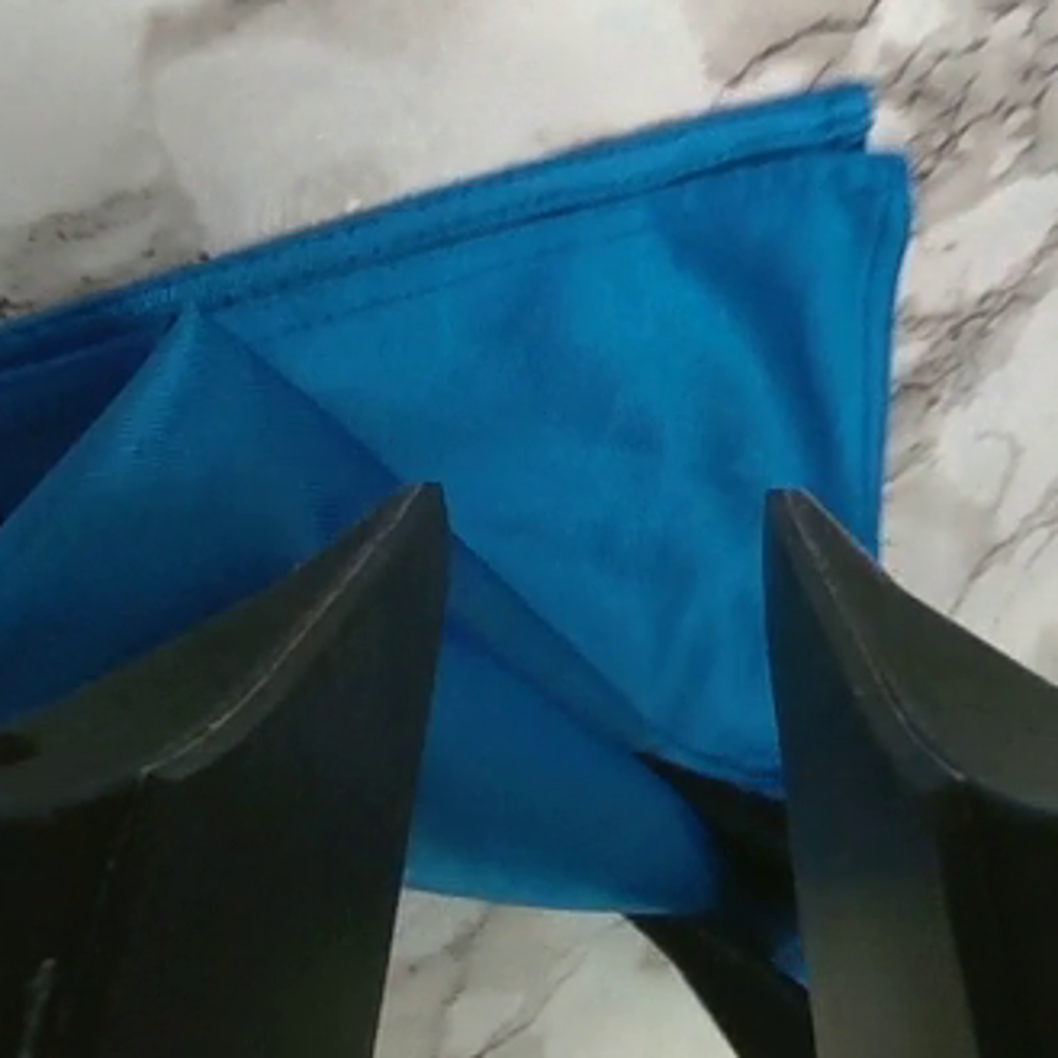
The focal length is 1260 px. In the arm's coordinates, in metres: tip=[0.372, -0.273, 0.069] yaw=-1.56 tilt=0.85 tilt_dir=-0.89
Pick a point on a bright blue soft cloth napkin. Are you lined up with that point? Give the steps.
Bright blue soft cloth napkin: at (622, 339)
Spot straight below the gripper: (369, 382)
Gap right in the picture ≈ 0.047 m
Gap up in the picture ≈ -0.005 m, ignoring height (the point only appears above the landing spot because of the viewpoint)
Picture right, in the arm's axes = (cos(yaw), sin(yaw)) = (cos(-1.56), sin(-1.56)) = (0.011, -1.000)
Picture up, in the arm's axes = (-sin(yaw), cos(yaw)) = (1.000, 0.011)
Move = gap right × picture right + gap up × picture up = 0.047 × (0.011, -1.000) + (-0.005) × (1.000, 0.011) = (-0.004, -0.047) m
New position = tip + move = (0.372, -0.273) + (-0.004, -0.047) = (0.368, -0.320) m
Length of the move = √((-0.004)² + (-0.047)²) = 0.047 m
Lined up (within 0.02 m)? 0.047 ≥ 0.02, so no
